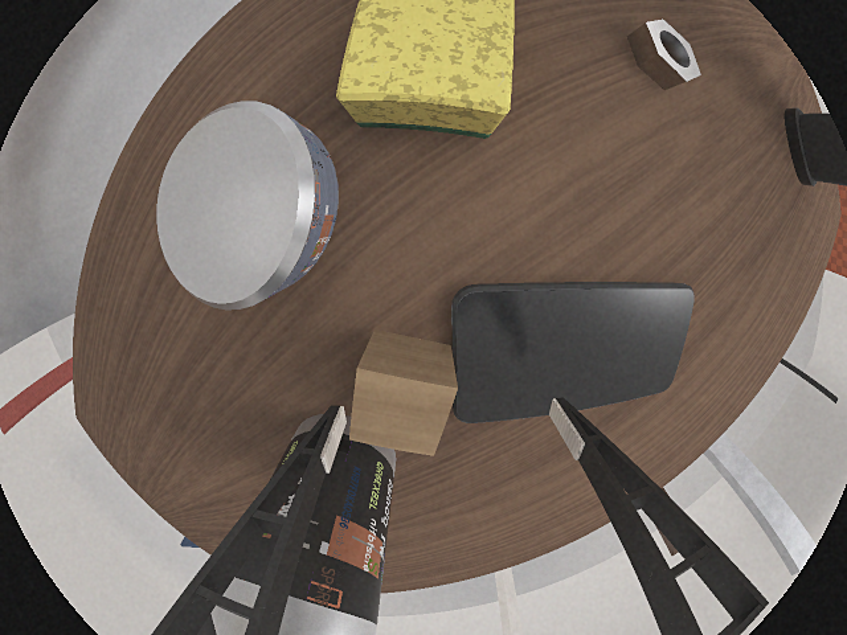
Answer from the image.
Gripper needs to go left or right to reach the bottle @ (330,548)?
Left, I think.
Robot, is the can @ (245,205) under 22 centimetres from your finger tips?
Yes
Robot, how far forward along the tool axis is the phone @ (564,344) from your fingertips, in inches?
That'd be 1.0 inches.
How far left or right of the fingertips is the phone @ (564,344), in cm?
5.7 centimetres to the right, approximately.
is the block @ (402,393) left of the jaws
Yes
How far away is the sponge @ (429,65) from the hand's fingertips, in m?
About 0.125 metres straight-line.
